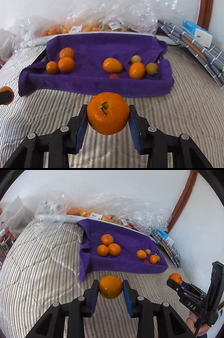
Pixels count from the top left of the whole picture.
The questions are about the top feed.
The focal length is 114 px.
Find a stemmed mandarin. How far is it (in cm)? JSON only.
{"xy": [108, 113], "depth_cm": 9.0}
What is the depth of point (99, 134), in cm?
16.1
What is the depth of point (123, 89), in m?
0.20
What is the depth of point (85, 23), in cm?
42.4
